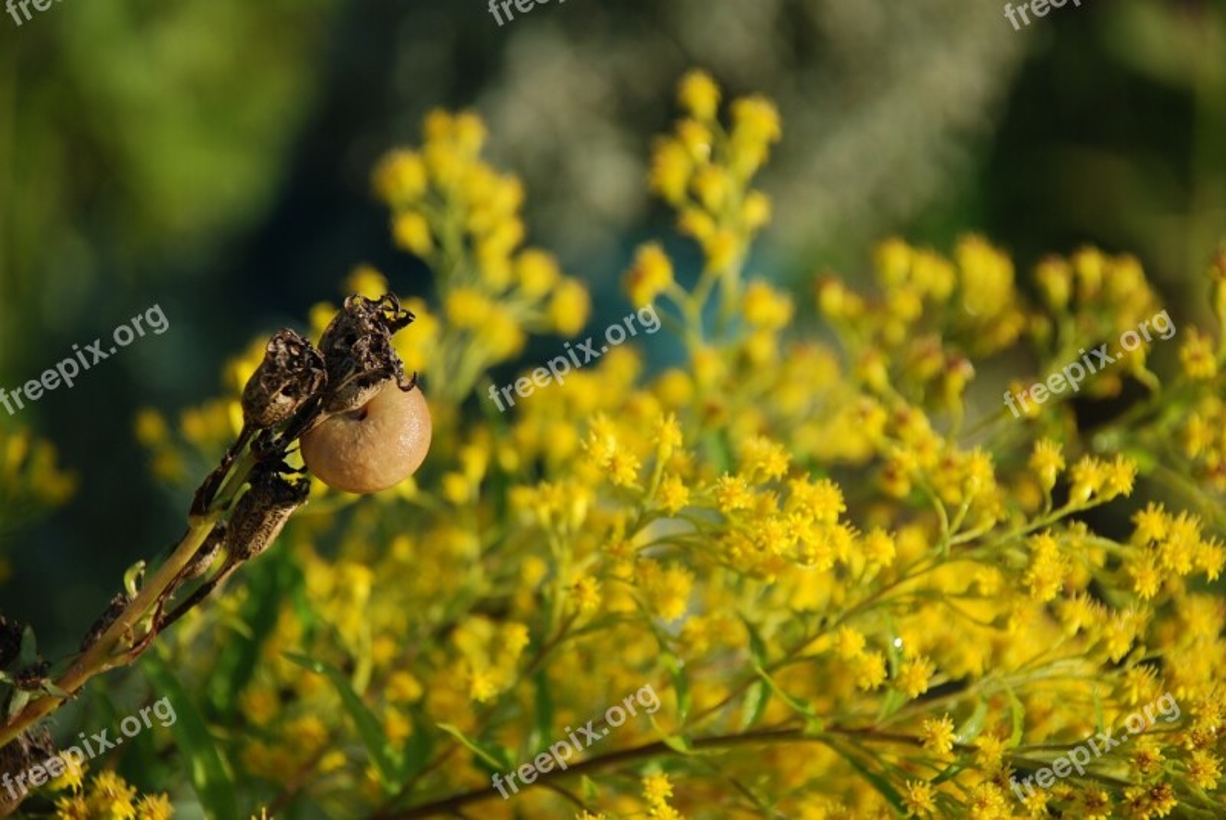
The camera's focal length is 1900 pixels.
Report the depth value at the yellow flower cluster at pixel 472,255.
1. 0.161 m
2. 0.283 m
2.
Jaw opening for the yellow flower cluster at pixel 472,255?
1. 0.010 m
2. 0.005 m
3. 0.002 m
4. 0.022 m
4.
